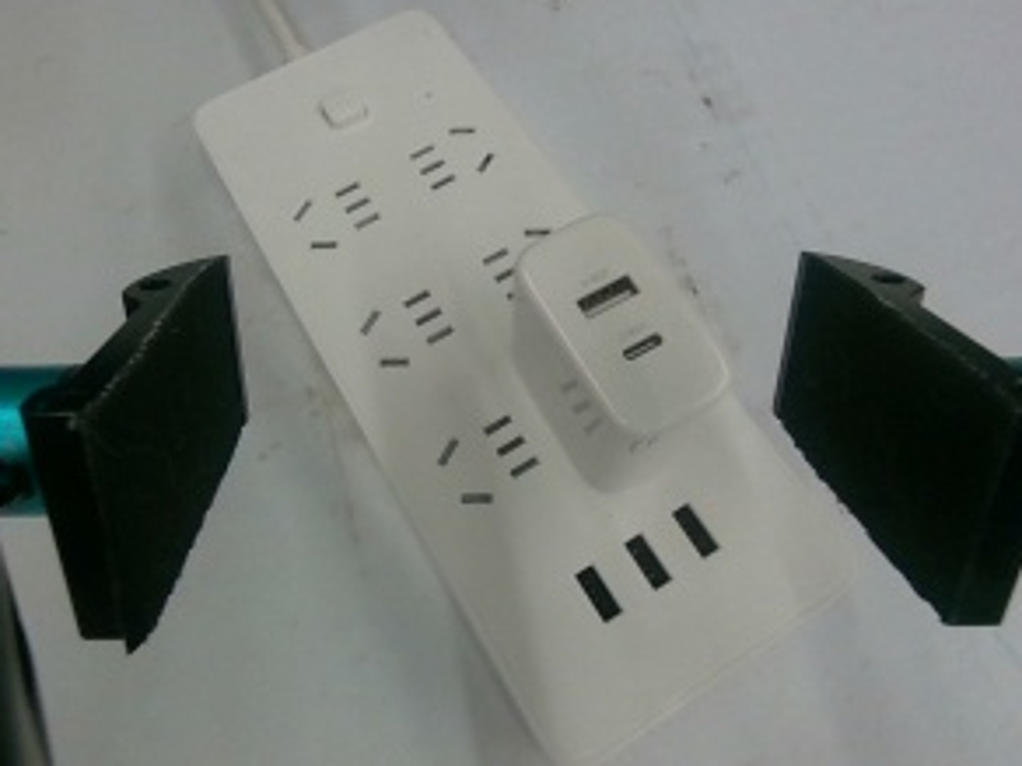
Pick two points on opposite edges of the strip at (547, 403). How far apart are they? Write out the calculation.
Physical span: about 21.3 cm
Edges: (341, 40), (709, 688)
Span in pixels = sqrt((709 - 341)^2 + (688 - 40)^2) = 745 px
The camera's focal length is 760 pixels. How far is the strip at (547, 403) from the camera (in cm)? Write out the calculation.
Depth = focal length * physical span / span in pixels = 760 * 21.3 / 745 = 21.7 cm
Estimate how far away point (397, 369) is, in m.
0.201
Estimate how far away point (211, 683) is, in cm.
19.8
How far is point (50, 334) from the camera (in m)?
0.242
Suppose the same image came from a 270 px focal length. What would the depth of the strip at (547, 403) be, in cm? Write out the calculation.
Depth = focal length * physical span / span in pixels = 270 * 21.3 / 745 = 7.7 cm
